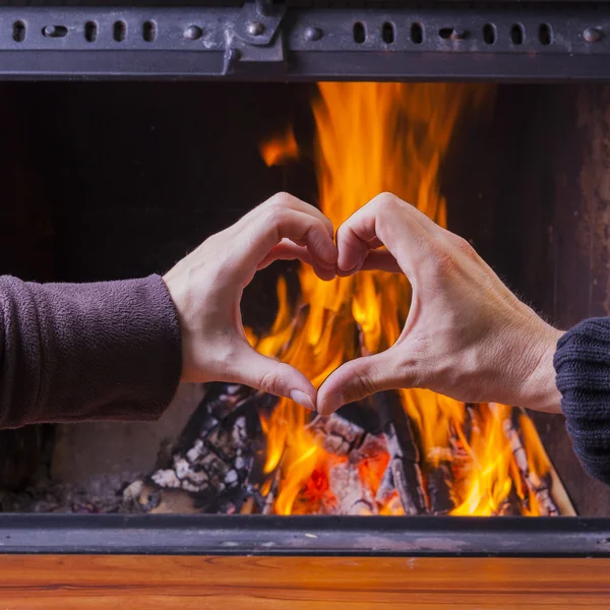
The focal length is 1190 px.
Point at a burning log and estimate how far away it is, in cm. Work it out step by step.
Position in the image: (210, 455)
Opposite edges: (172, 510), (254, 390)
Apparent size = sqrt((254 - 172)**2 + (510 - 390)**2) = 145 px
True size ~ 14.0 cm
Distance from the camera = focal length * true size / apparent size = 1190 * 14.0 / 145 = 114.9 cm
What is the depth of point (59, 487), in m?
1.151
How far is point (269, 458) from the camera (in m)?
1.130
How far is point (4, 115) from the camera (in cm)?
112.9
